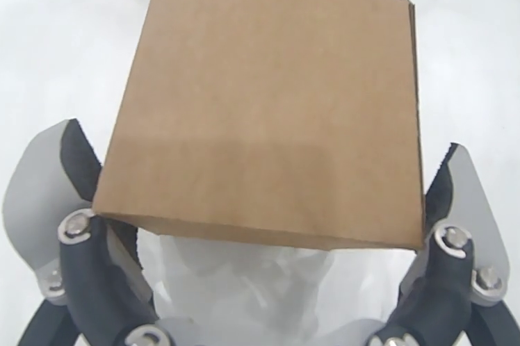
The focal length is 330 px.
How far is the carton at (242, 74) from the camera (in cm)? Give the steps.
Actual size ≈ 8.3 cm
Endpoints: (132, 64), (417, 90)
Apparent size = √((417 − 132)² + (90 − 64)²) = 286 px
Distance from the camera = focal length × actual size / apparent size = 330 × 8.3 / 286 = 9.6 cm
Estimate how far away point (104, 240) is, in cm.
7.7
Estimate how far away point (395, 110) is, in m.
0.094
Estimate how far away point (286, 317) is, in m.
0.146
